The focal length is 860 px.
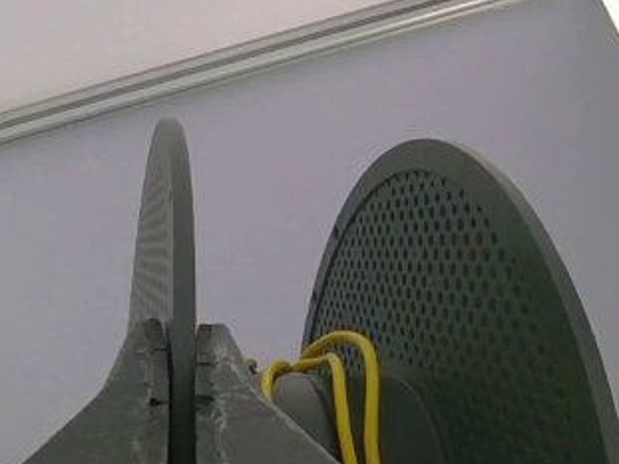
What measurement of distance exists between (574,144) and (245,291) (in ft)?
1.391

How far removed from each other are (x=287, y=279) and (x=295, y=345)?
7.4 centimetres

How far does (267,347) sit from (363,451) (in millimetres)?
724

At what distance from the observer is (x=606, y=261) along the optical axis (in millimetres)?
1010

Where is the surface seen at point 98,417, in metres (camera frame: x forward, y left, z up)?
(0.097, 0.025, -0.021)

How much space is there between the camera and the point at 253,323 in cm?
94.4

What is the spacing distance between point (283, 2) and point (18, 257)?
0.413m

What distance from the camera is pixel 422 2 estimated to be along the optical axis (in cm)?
105.2

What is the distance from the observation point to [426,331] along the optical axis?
0.716ft

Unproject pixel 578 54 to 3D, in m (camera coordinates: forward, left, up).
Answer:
(1.082, -0.319, 0.214)

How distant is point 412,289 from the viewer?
0.224m

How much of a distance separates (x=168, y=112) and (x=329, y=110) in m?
0.190

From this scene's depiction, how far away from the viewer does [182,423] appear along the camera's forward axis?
100mm

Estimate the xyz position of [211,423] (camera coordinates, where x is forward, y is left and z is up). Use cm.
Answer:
(9.7, 1.1, -2.2)

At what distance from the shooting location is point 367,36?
1.044m

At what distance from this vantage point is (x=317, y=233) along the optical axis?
983 mm

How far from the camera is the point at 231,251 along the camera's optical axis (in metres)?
0.965
